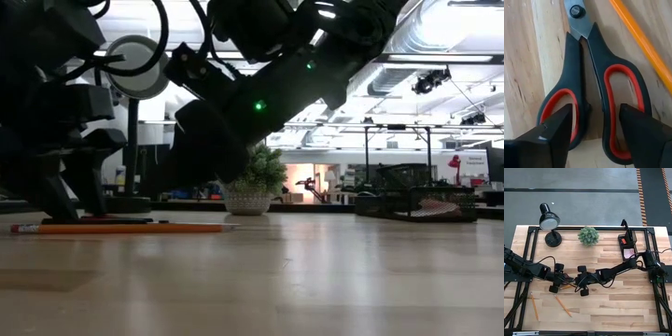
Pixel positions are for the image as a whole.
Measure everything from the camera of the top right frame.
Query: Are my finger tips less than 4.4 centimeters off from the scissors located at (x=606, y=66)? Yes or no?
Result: yes
